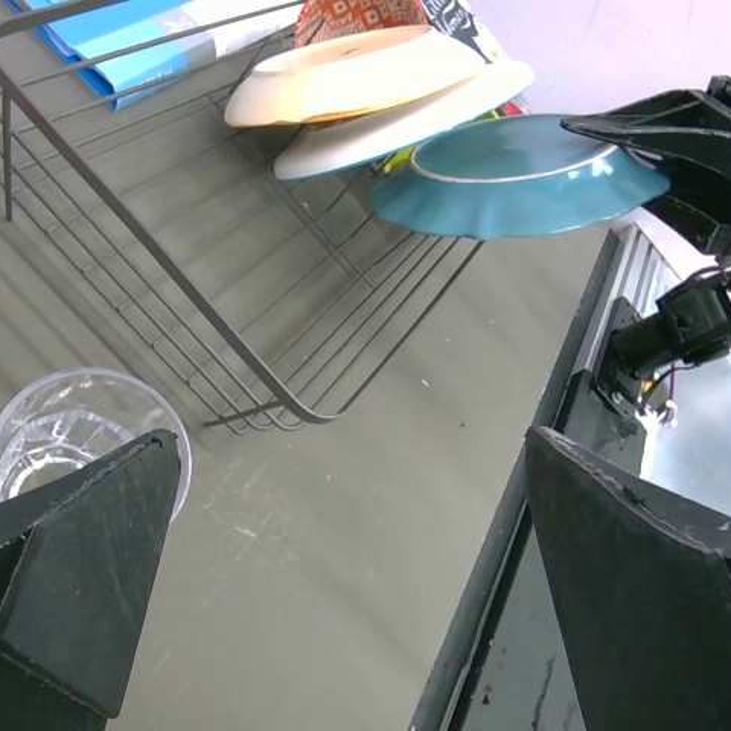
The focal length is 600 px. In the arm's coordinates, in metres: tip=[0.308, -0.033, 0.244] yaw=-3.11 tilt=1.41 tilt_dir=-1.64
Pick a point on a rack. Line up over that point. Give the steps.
Rack: at (261, 293)
Going straight down, the gripper lands at: (124, 575)
Gap right in the image ≈ 0.064 m
Gap up in the image ≈ 0.212 m
Image right, in the arm's axes = (cos(yaw), sin(yaw)) = (cos(-3.11), sin(-3.11)) = (-1.000, -0.032)
Image up, in the arm's axes = (-sin(yaw), cos(yaw)) = (0.032, -1.000)
Move = gap right · image right + gap up · image up = 0.064 · (-1.000, -0.032) + 0.212 · (0.032, -1.000) = (-0.057, -0.214) m
Goal = tip + move = (0.308, -0.033) + (-0.057, -0.214) = (0.251, -0.247) m
Distance to move = √((-0.057)² + (-0.214)²) = 0.221 m
Lined up before the move (within 0.02 m)? 0.221 ≥ 0.02, so no
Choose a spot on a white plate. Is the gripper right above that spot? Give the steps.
White plate: at (331, 148)
Going straight down, the gripper lands at: (124, 575)
Gap right in the image ≈ 0.062 m
Gap up in the image ≈ 0.267 m
Image right, in the arm's axes = (cos(yaw), sin(yaw)) = (cos(-3.11), sin(-3.11)) = (-1.000, -0.032)
Image up, in the arm's axes = (-sin(yaw), cos(yaw)) = (0.032, -1.000)
Move = gap right · image right + gap up · image up = 0.062 · (-1.000, -0.032) + 0.267 · (0.032, -1.000) = (-0.053, -0.269) m
Goal = tip + move = (0.308, -0.033) + (-0.053, -0.269) = (0.255, -0.302) m
Distance to move = √((-0.053)² + (-0.269)²) = 0.274 m
Lined up (within 0.02 m)? 0.274 ≥ 0.02, so no
